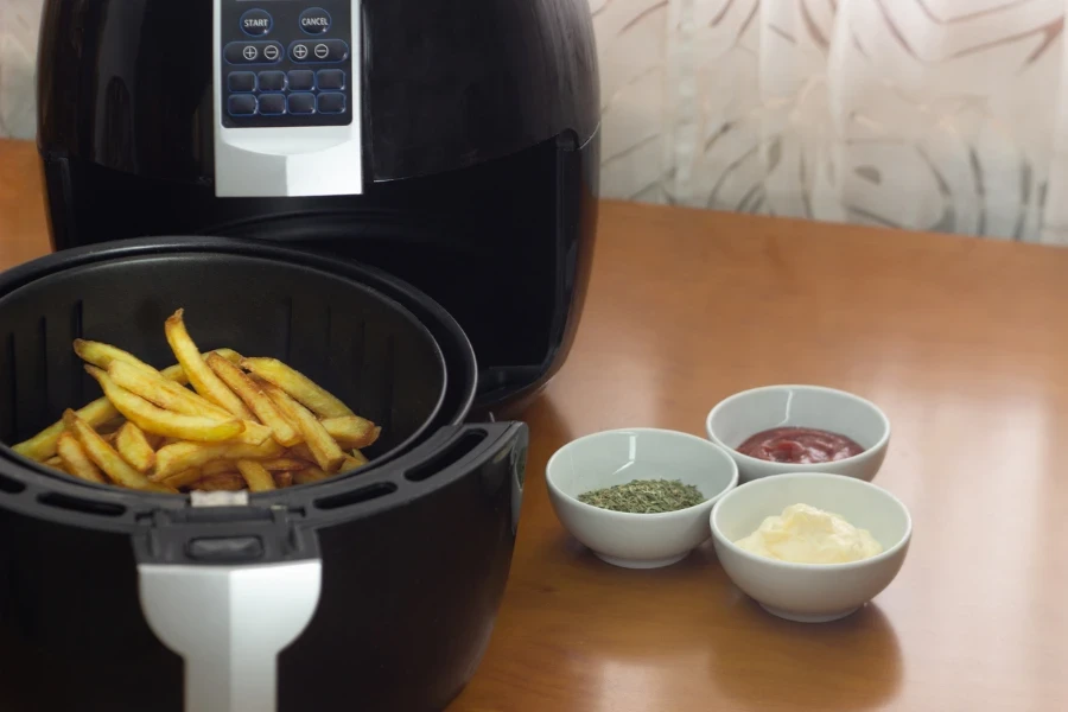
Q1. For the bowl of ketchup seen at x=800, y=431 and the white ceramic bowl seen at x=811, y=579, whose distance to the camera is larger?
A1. the bowl of ketchup

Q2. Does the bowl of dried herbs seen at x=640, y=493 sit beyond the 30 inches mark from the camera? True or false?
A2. true

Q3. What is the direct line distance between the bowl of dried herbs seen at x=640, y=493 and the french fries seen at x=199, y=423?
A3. roughly 22.7 centimeters

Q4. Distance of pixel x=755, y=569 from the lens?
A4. roughly 88.9 centimeters

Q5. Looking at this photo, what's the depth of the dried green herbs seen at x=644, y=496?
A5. roughly 95.5 centimeters

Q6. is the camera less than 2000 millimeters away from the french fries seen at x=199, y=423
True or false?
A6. true

